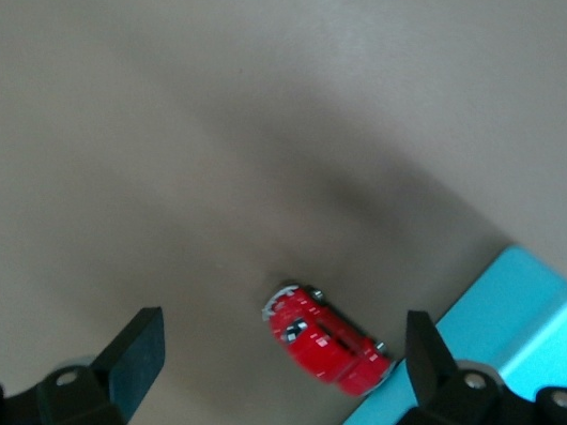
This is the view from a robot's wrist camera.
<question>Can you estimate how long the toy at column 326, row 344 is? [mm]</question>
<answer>It's 108 millimetres long.</answer>
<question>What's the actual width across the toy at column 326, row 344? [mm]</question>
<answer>About 51 millimetres.</answer>
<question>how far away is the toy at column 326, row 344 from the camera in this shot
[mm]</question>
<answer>Close to 311 millimetres.</answer>
